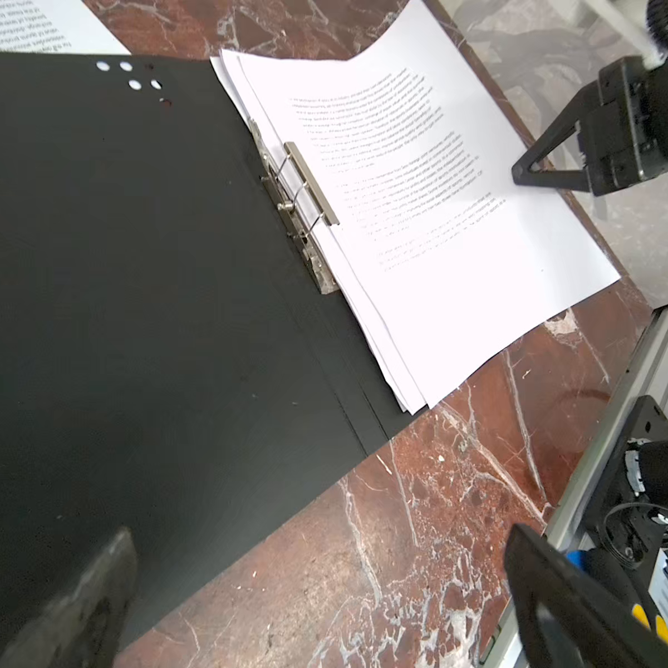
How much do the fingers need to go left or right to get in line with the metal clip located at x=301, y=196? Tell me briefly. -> 0.9 cm left or so.
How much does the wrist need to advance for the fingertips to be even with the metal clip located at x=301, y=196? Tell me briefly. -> About 22.2 cm.
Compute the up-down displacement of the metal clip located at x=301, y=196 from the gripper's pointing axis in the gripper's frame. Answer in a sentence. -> Moving 4.8 cm up aligns it.
